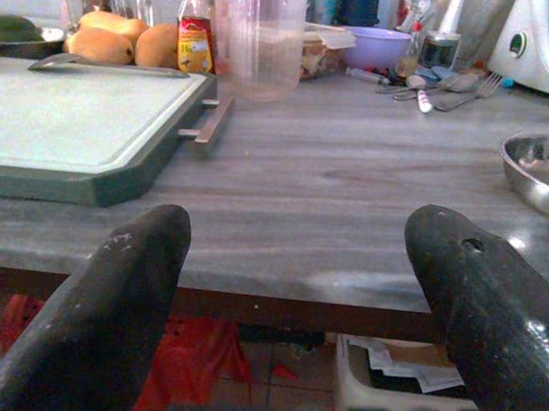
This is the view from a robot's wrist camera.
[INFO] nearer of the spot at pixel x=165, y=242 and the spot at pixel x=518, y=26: The spot at pixel x=165, y=242.
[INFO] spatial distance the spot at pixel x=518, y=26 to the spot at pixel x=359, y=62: 24.4 centimetres.
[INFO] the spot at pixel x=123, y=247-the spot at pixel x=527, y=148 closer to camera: The spot at pixel x=123, y=247.
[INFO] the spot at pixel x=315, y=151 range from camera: 29.4 centimetres.
